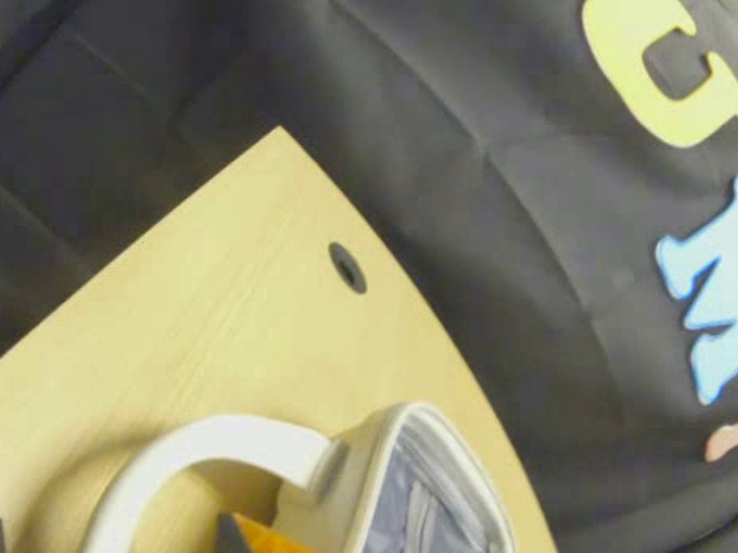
Q1. What depth would a depth sensor at the camera report for the spot at (x=361, y=367) (m)? Leave out the unit.
A1. 0.480

Q2. Figure out whether the spot at (x=315, y=70) or the spot at (x=240, y=381) is nearer the camera.
A2. spot at (x=240, y=381)

Q3. Range to the spot at (x=40, y=155) (m)? Leave out the unit.
A3. 0.854

Q4. Can you tell how far the spot at (x=185, y=65) is from the camera (m)? Leave out the unit.
A4. 0.812

Q5. Could you tell me how far apart the spot at (x=185, y=65) and the spot at (x=380, y=97) really are (m)? Leave out the unit.
A5. 0.349

Q6. From this vantage point, how far off is the spot at (x=373, y=204) (m)? Leave out the unit.
A6. 0.908

